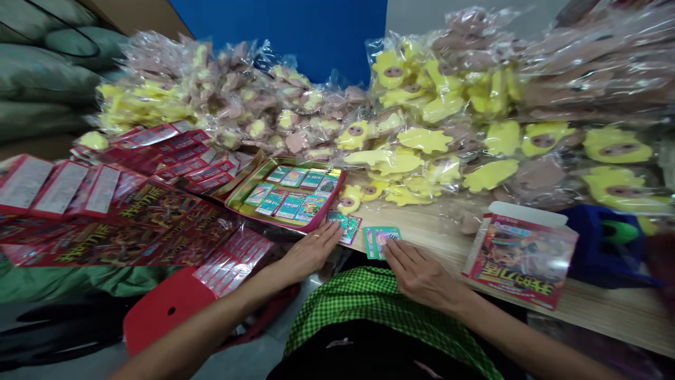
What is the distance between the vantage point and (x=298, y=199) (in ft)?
1.446

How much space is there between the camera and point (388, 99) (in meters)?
0.382

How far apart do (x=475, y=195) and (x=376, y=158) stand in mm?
253

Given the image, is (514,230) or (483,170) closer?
(514,230)

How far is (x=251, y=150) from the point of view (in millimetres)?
561

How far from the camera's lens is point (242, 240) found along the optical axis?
0.537m

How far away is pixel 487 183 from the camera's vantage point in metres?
0.337

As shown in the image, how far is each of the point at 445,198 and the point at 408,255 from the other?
20.7 cm

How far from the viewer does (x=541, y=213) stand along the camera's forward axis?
299 mm

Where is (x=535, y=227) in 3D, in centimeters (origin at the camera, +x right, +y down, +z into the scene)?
(34.0, 8.1, 27.7)

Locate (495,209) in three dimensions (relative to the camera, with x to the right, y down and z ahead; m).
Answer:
(0.314, 0.048, 0.319)

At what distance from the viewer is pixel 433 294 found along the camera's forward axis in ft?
0.798

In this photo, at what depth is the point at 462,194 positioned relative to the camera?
0.380 meters

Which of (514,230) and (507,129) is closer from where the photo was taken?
(514,230)

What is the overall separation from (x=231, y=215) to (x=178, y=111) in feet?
1.767

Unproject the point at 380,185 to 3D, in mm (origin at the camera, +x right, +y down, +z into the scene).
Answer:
(122, -16, 413)

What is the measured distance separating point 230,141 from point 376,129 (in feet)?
1.453

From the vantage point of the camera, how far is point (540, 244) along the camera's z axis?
0.268 meters

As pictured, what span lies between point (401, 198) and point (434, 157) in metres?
0.144

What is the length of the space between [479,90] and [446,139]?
13.3 centimetres

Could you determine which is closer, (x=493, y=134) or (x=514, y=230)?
(x=514, y=230)
